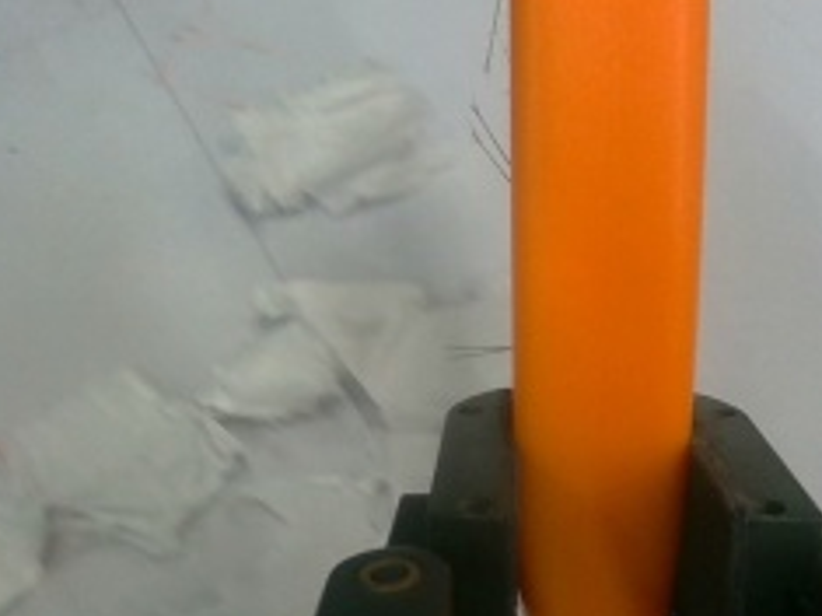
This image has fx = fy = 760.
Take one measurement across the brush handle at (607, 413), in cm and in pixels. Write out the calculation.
Physical size ≈ 2.1 cm
Opposite edges: (512, 413), (690, 413)
Size in the image = 690 − 512 = 178 px
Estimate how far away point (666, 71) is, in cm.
7.8
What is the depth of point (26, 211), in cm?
22.8
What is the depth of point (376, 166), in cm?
23.9
